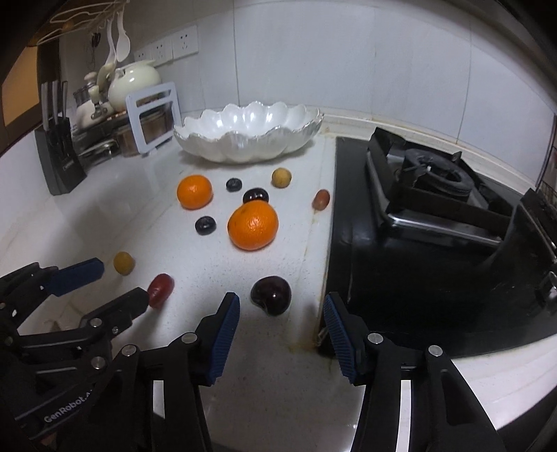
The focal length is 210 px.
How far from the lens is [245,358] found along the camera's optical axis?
0.130 meters

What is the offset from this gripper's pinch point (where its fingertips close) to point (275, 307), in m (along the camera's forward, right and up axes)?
(0.015, -0.005, -0.011)

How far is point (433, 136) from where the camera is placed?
39.9 centimetres

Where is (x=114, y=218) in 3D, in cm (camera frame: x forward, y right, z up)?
(25.2, -25.2, 3.1)

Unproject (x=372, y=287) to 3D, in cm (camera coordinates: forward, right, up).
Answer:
(16.1, 7.5, -3.9)

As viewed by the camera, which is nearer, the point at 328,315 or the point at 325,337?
the point at 328,315

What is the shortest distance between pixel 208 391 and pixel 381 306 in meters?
0.141

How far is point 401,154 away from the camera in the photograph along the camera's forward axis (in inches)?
12.48

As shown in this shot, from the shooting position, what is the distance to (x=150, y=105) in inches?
15.01

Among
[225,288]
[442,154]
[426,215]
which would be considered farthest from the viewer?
[442,154]

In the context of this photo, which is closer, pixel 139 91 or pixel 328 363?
pixel 328 363

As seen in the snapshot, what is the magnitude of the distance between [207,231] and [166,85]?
0.502 m

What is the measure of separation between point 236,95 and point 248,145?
1.055 feet

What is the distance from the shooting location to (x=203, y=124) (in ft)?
1.330

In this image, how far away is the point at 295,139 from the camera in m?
0.300

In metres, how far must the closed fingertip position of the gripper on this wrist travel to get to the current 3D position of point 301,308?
0.036

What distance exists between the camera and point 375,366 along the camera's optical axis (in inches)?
2.38

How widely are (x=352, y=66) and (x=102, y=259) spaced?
58.8 centimetres

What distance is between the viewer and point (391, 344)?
6.8 cm

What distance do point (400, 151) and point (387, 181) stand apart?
0.156 metres

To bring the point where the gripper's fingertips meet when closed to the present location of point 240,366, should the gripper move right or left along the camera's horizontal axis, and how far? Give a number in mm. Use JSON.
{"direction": "left", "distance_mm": 29}

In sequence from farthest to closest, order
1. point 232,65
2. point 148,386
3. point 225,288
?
point 232,65
point 225,288
point 148,386

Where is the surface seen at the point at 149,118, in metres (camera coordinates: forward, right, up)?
(0.410, -0.337, 0.310)

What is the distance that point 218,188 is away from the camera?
0.939 feet

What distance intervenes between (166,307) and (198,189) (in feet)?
0.464

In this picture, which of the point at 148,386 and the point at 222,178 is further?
the point at 222,178

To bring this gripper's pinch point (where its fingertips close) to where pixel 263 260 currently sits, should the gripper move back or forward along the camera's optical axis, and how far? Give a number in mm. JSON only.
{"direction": "forward", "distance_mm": 64}
